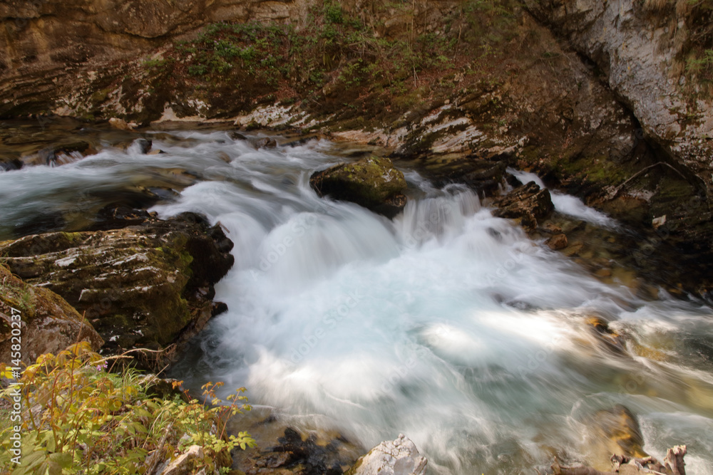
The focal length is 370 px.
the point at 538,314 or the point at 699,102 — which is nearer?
the point at 538,314

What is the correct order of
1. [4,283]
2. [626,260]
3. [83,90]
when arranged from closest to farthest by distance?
[4,283] < [626,260] < [83,90]

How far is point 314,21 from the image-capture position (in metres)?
14.0

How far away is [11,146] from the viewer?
8375 mm

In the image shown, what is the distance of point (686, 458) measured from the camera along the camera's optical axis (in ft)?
10.9

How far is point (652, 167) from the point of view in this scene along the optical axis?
29.4ft

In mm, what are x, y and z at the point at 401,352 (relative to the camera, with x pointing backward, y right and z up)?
(-4949, 609, -1555)

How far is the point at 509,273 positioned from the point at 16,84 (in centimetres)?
1533

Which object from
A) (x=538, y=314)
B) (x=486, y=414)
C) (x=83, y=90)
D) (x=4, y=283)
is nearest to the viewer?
(x=4, y=283)

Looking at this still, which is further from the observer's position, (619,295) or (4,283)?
(619,295)

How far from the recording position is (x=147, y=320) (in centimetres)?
399

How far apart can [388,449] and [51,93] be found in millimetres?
14871

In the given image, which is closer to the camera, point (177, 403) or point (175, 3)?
point (177, 403)

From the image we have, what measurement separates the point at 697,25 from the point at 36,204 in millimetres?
12460

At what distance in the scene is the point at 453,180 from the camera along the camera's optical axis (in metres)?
9.23

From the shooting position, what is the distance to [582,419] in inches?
153

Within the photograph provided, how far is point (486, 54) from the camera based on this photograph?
39.4ft

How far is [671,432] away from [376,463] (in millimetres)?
3184

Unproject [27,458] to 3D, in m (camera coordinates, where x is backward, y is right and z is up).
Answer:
(-1.49, -1.33, -0.90)

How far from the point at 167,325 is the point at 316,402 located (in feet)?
6.31

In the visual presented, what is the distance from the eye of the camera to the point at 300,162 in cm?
1012

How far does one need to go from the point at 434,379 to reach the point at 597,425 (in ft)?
5.57

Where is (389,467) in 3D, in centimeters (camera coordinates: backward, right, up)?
(-248, 22, -155)
